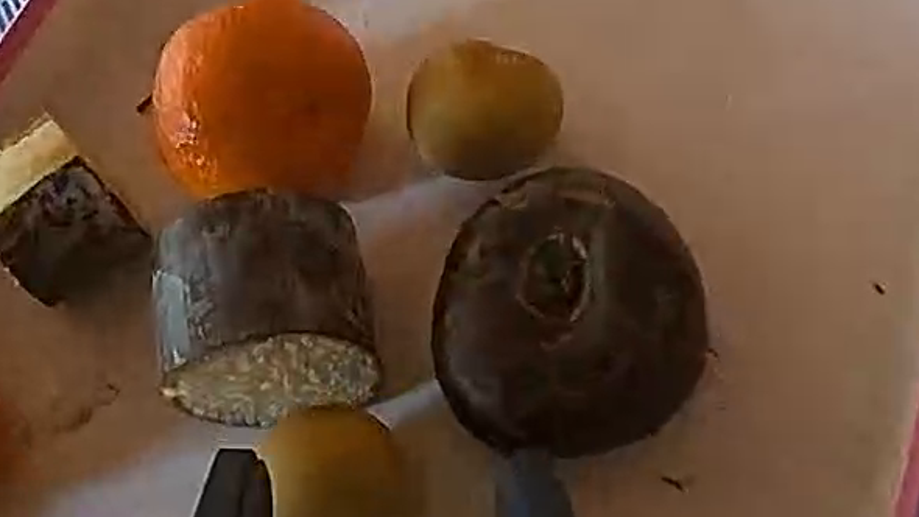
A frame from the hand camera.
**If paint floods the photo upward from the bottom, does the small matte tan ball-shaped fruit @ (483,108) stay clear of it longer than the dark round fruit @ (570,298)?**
Yes

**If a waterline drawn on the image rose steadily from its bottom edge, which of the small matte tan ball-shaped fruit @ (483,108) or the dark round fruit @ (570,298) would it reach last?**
The small matte tan ball-shaped fruit

